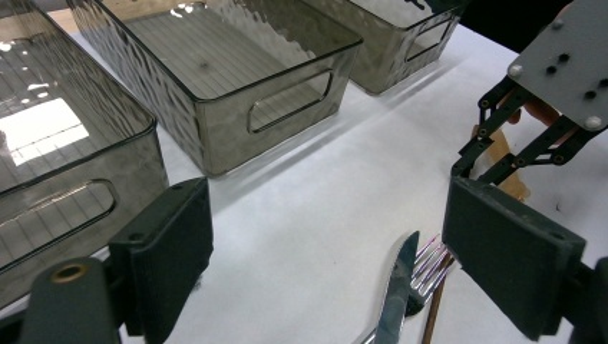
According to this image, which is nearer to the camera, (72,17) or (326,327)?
(326,327)

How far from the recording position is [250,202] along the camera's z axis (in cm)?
23.1

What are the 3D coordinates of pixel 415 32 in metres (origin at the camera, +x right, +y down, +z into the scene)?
(0.105, -0.133, 0.293)

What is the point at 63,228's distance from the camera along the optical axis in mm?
193

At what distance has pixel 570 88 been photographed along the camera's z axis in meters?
0.196

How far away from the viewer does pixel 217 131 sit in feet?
0.665

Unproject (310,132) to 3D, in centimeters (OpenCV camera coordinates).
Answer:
(0.6, -3.7, 28.6)

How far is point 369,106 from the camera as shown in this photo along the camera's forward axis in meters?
0.324

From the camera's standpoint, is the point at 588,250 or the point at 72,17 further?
the point at 72,17

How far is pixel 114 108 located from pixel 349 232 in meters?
0.183

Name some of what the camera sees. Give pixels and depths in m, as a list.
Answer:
- fork [430, 258]: 0.224 m
- knife [395, 287]: 0.201 m

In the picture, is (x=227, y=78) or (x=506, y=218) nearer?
(x=506, y=218)

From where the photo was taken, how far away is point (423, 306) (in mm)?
201

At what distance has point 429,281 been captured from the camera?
0.699ft

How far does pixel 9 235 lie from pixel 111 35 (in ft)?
0.527

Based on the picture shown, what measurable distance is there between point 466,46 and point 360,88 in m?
0.223

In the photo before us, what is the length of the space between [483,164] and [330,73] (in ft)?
0.560

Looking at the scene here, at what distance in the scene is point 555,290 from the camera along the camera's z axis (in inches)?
2.52
